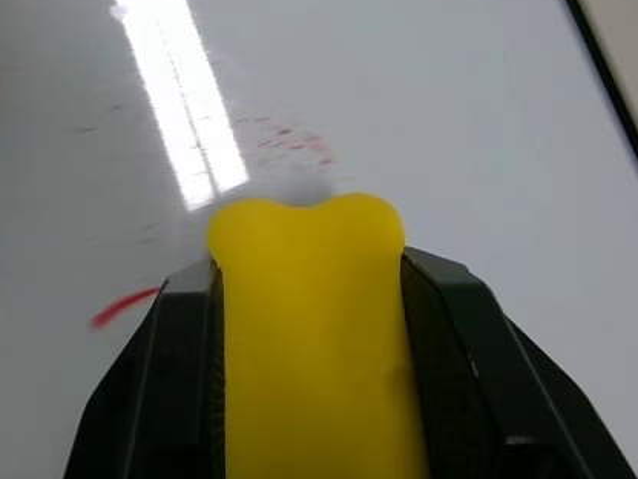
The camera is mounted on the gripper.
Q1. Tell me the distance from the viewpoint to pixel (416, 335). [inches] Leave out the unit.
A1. 3.3

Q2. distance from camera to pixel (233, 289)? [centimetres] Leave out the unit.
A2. 8.8

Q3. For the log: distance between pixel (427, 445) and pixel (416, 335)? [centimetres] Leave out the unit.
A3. 1.4

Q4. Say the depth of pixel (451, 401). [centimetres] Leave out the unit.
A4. 7.2

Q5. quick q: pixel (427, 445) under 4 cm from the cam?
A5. no

